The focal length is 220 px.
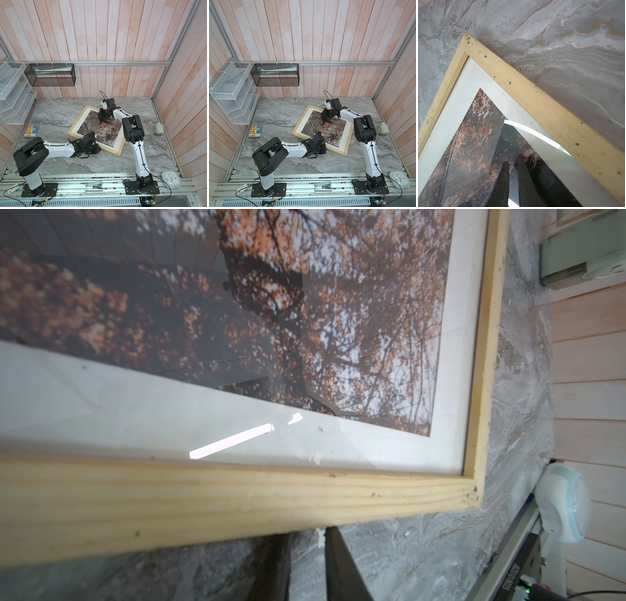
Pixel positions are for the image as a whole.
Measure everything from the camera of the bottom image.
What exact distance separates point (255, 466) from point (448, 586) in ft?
0.703

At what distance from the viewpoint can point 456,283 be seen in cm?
16.2

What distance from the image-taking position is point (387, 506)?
0.370 ft

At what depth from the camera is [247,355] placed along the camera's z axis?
0.257 feet

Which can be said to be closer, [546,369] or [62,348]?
[62,348]

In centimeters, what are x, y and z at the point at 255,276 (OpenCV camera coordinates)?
(-1.8, -4.6, 7.9)

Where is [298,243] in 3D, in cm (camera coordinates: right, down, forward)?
(-0.3, -6.2, 8.8)

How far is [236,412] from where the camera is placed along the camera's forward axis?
0.076 meters

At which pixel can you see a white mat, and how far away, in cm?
[135, 412], 6.0 cm

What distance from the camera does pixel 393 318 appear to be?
0.122m

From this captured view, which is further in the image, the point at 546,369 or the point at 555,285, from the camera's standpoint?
the point at 546,369

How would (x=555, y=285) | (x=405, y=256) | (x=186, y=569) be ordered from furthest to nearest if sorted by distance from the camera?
(x=555, y=285) > (x=405, y=256) > (x=186, y=569)

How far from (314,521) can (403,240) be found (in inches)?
5.66

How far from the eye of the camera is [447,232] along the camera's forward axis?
0.149 m

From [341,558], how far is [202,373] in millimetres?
72

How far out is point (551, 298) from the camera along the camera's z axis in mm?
342

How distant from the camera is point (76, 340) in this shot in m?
0.055
